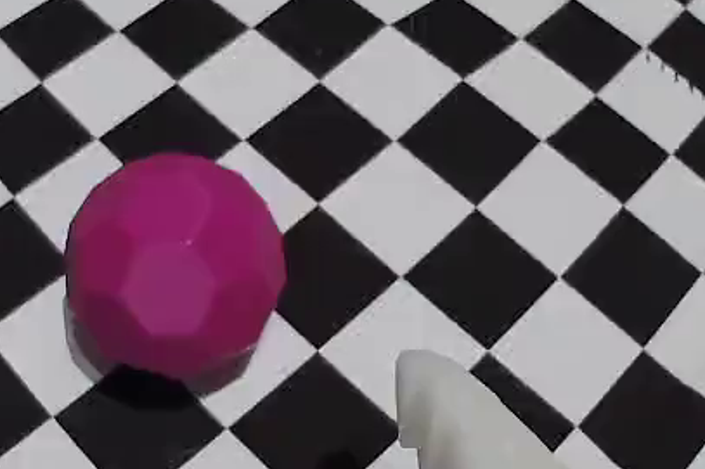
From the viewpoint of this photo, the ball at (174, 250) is 12.9 centimeters away.
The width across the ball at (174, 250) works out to 3.3 centimeters.
